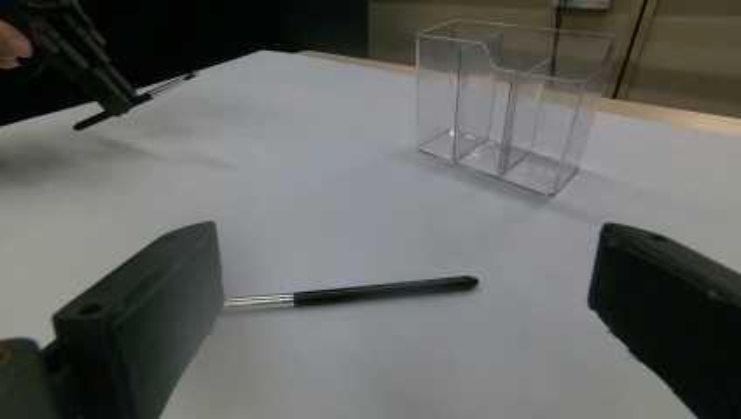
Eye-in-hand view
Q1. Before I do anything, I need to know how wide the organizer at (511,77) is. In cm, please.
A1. 13.1

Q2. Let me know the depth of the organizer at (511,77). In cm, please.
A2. 25.1

